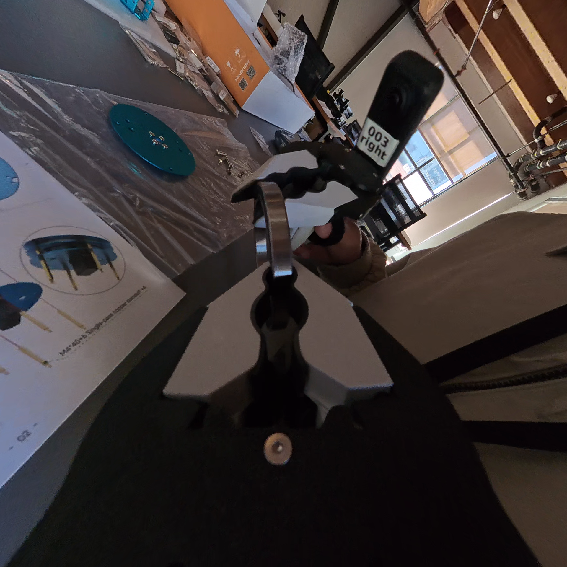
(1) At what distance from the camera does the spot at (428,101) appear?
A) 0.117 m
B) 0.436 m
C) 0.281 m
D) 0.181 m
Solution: D) 0.181 m
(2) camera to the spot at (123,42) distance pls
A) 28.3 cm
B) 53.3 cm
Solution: A) 28.3 cm
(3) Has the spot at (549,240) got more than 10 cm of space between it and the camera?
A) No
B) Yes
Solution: B) Yes
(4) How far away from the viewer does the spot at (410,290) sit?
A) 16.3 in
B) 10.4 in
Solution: B) 10.4 in
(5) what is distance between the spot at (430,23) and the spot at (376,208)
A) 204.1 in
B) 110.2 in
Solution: A) 204.1 in
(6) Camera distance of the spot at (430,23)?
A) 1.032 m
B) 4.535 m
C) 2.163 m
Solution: B) 4.535 m
